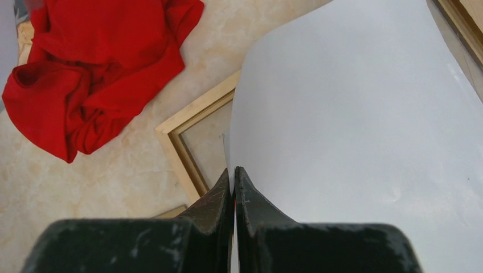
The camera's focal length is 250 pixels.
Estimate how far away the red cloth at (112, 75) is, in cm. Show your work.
Physical size ~ 15.3 cm
Opposite edges: (30, 51), (160, 89)
Apparent size = sqrt((160 - 30)**2 + (89 - 51)**2) = 135 px
Depth = focal length * physical size / apparent size = 250 * 15.3 / 135 = 28.3 cm
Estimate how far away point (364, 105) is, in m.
0.254
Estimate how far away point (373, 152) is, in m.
0.256
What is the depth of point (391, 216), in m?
0.253
